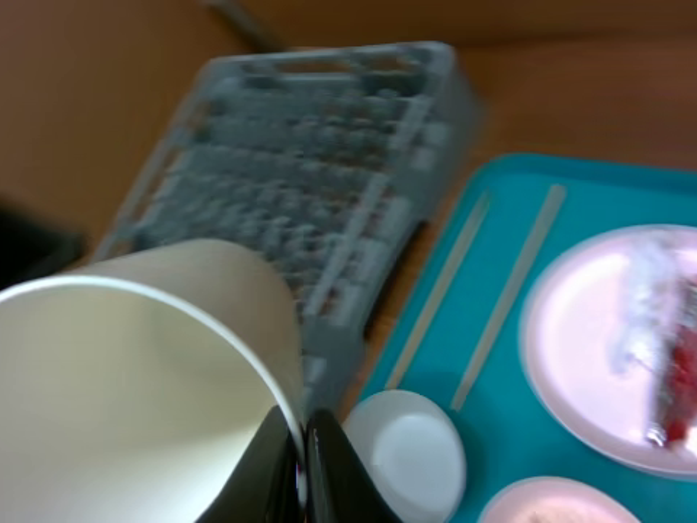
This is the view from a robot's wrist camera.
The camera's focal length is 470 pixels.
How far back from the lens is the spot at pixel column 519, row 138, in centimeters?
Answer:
52.8 centimetres
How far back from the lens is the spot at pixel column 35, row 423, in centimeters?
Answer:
10.7 centimetres
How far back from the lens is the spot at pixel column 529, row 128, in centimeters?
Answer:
52.6 centimetres
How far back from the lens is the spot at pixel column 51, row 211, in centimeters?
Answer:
77.1 centimetres
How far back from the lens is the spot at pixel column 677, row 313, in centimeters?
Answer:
38.1 centimetres
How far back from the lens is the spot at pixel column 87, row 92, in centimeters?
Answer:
77.2 centimetres
